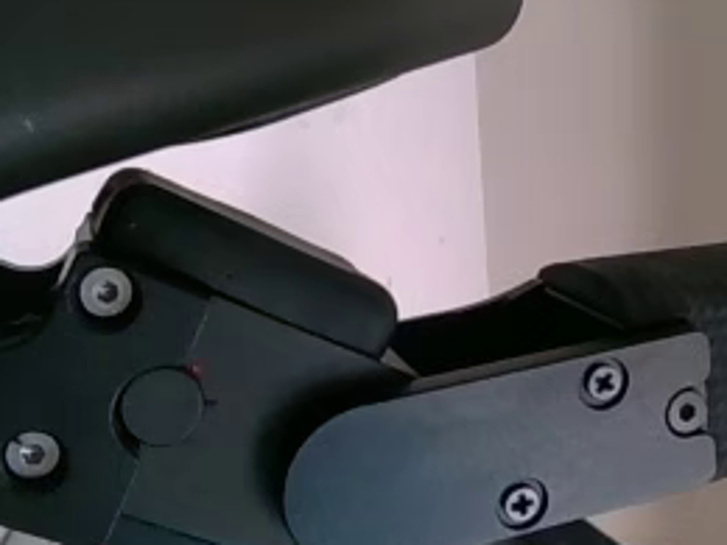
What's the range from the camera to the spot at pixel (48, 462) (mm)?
81 millimeters.
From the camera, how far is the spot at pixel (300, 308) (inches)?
3.3 inches.
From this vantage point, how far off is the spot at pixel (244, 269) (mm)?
83 millimeters.
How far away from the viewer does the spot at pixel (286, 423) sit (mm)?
84 millimeters.
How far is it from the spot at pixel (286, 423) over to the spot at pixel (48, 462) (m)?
0.017 meters.
